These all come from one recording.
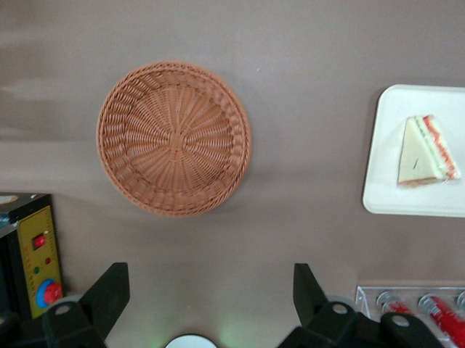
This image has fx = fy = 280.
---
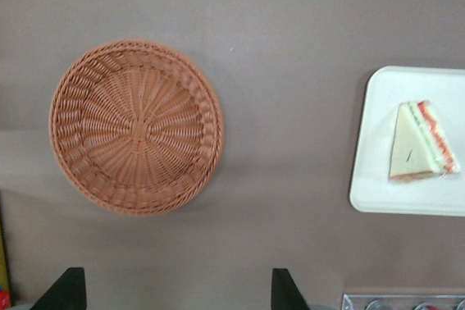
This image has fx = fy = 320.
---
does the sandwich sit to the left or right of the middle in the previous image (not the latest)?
right
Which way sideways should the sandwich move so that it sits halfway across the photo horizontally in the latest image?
left
